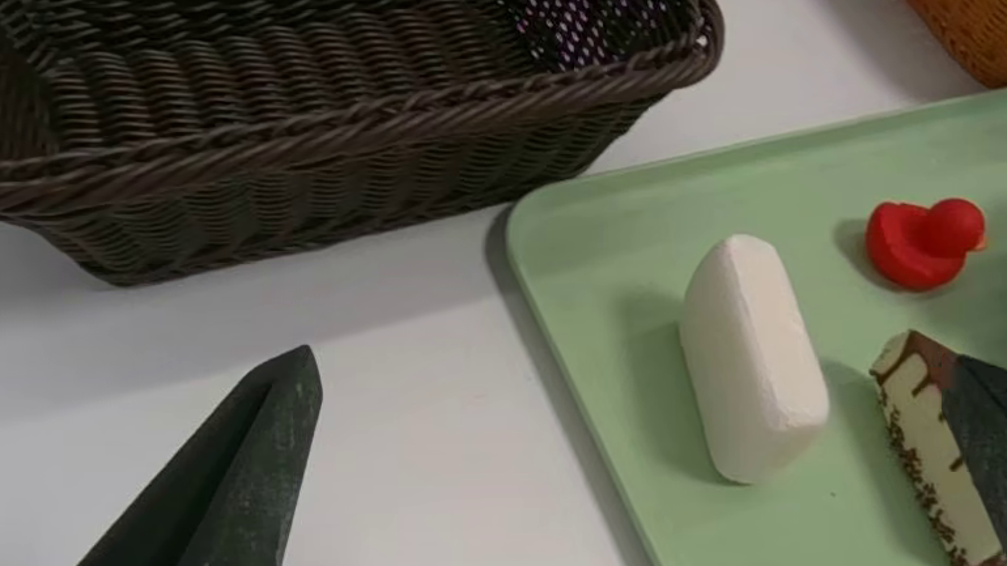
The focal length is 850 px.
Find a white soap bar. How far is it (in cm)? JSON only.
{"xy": [759, 387], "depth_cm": 30.4}
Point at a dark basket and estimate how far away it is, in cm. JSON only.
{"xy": [202, 99], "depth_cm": 39.2}
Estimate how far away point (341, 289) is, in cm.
36.7
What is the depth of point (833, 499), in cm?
34.9
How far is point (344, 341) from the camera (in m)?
0.354
